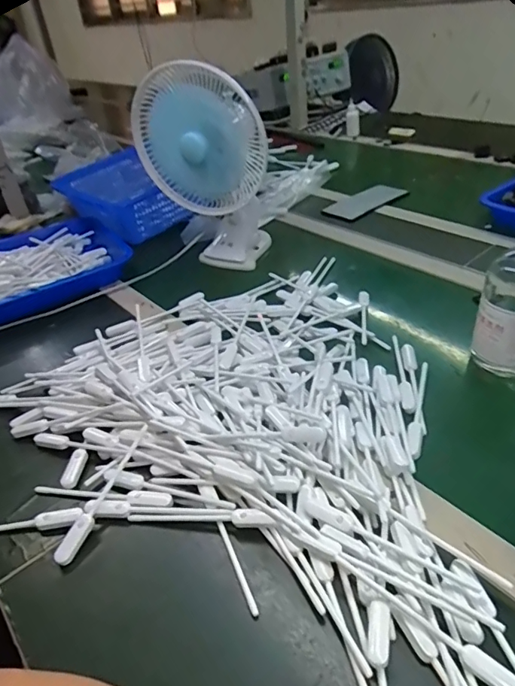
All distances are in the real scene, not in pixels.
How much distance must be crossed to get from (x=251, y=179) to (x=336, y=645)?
2.151ft

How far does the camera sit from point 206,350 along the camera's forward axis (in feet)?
2.038

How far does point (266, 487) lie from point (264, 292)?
0.376 m

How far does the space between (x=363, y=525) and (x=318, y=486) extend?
0.187 ft

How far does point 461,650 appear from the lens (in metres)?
0.325

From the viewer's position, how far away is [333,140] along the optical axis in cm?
142.0

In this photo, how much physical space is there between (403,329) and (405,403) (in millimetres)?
154

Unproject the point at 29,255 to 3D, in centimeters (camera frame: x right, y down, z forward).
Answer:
(-40.6, -15.7, 85.9)

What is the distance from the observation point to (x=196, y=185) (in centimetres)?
78.3

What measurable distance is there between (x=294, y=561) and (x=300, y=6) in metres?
1.482

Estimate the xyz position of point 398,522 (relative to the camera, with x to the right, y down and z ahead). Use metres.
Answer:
(0.117, 0.149, 0.400)

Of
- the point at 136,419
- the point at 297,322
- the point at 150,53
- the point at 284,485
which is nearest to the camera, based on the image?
the point at 284,485

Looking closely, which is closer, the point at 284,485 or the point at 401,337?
the point at 284,485

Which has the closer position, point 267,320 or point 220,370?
point 220,370

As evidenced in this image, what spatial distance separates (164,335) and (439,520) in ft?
1.317

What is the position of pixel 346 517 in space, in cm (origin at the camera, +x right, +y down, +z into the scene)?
(7.4, 14.5, 40.0)

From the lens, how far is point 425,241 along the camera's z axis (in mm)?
941

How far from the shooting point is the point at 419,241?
943 millimetres

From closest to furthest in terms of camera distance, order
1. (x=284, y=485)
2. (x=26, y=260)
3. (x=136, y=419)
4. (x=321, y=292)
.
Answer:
(x=284, y=485)
(x=136, y=419)
(x=321, y=292)
(x=26, y=260)

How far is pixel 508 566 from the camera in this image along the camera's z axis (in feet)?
1.250

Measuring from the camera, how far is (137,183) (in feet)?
3.903

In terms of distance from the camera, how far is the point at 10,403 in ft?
1.943

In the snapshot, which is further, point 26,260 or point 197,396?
point 26,260
